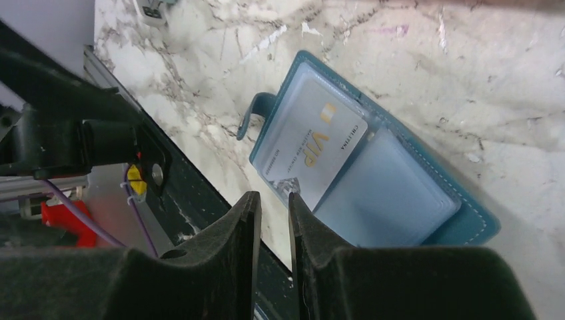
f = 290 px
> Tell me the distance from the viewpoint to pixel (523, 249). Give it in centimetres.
Roughly 13.1 cm.
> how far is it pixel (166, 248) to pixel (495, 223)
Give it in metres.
roughly 0.389 m
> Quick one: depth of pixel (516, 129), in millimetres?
Close to 128 mm.
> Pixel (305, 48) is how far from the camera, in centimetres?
20.2 cm.
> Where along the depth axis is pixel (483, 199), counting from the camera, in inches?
Pixel (483, 199) sits about 5.5 in away.
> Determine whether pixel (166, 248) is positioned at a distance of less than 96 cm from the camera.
Yes.
